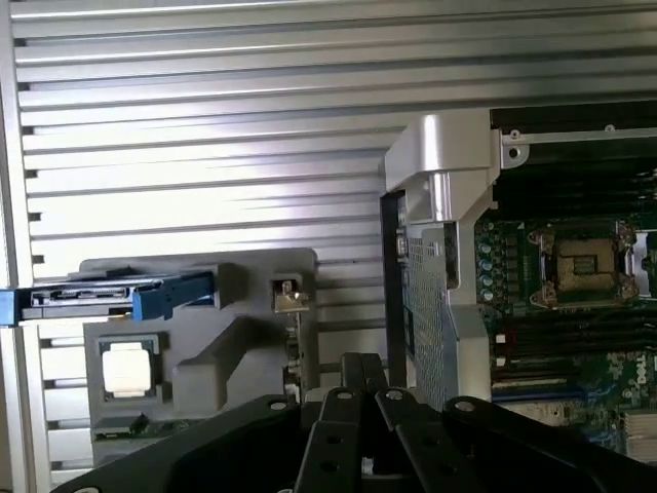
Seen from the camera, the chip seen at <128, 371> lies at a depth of 35.8 cm.
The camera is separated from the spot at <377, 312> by 38.0 cm.
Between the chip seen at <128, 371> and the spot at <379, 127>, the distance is 31.6 cm.
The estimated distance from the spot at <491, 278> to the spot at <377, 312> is 10.6 cm.
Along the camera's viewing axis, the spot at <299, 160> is 37.5 cm out.
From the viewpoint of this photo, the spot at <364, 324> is 38.1 cm away.
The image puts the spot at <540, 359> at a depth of 36.5 cm.
